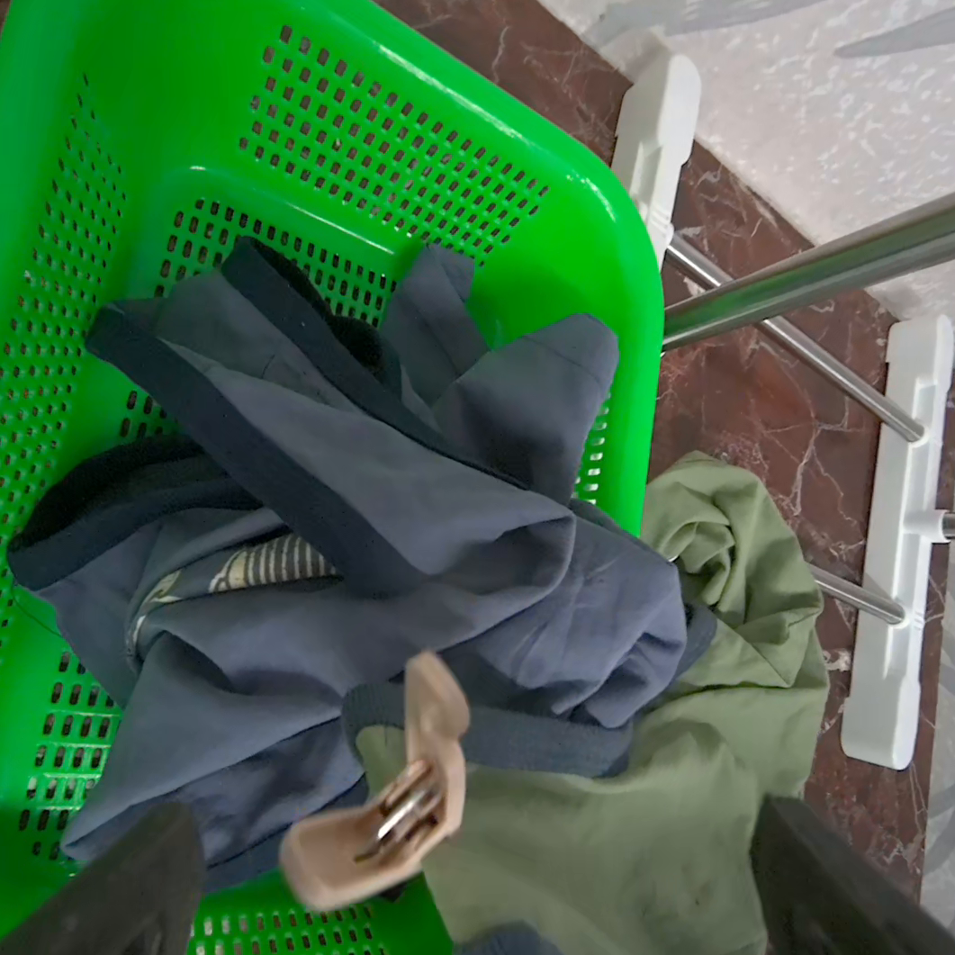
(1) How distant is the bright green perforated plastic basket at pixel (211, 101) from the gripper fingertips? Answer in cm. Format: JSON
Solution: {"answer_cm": 27.7}
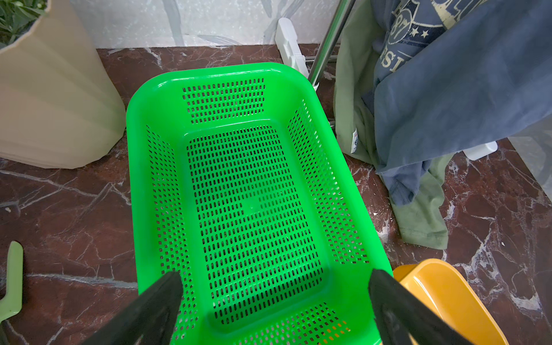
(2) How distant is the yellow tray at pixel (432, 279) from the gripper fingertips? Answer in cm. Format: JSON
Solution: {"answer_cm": 34.5}
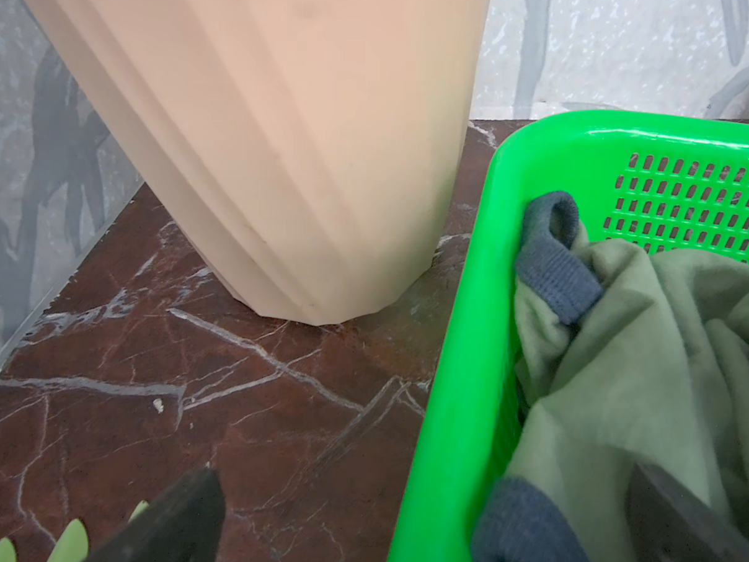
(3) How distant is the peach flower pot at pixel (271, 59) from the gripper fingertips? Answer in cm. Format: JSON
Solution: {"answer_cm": 11.9}
